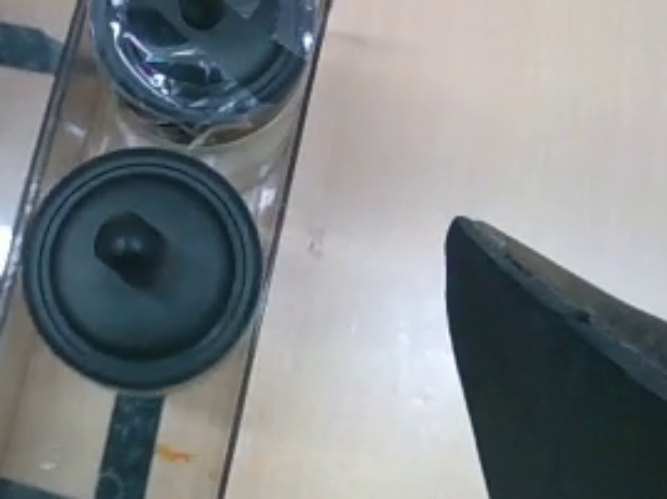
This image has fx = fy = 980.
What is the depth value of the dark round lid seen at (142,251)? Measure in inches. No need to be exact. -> Around 9 inches.
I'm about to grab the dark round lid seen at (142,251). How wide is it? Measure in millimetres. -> Close to 60 millimetres.
